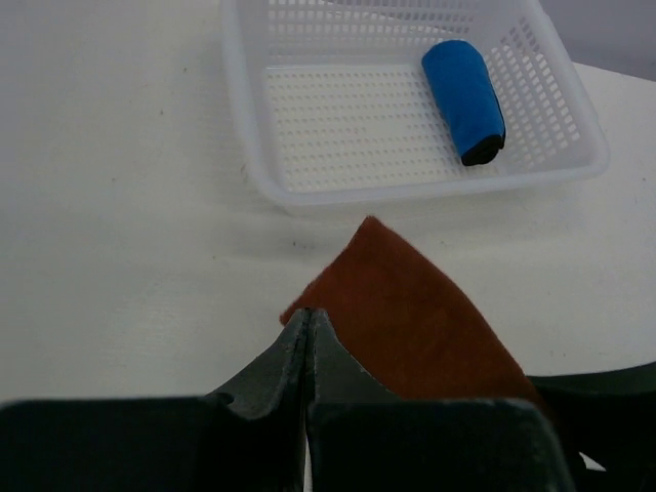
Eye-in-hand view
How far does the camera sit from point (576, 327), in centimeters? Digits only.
42.7
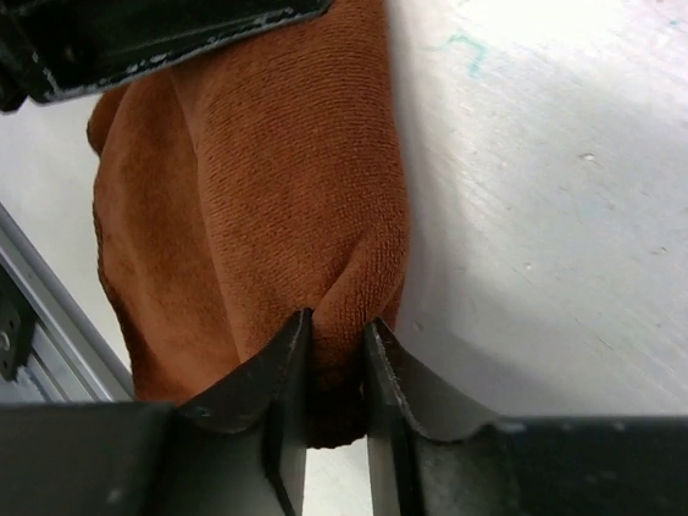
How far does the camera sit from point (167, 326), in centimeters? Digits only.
20.0
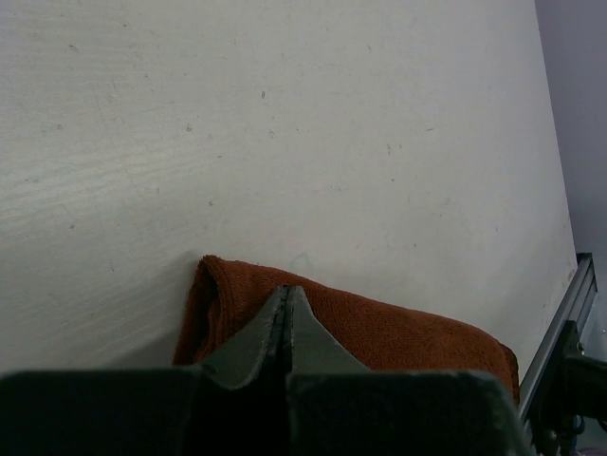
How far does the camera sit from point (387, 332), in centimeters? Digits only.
16.1
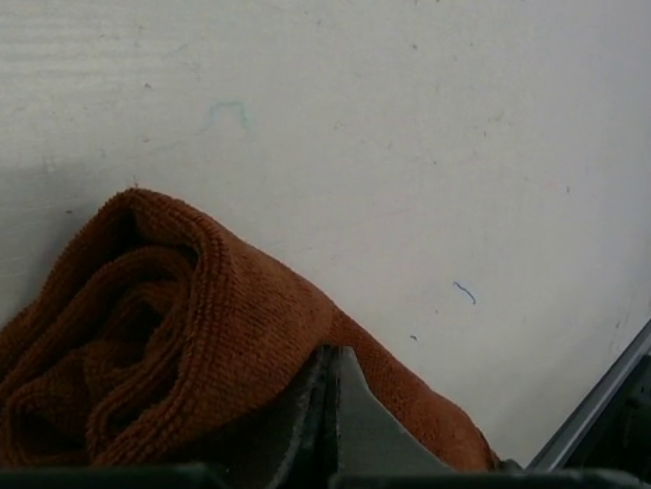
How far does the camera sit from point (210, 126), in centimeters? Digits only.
15.8
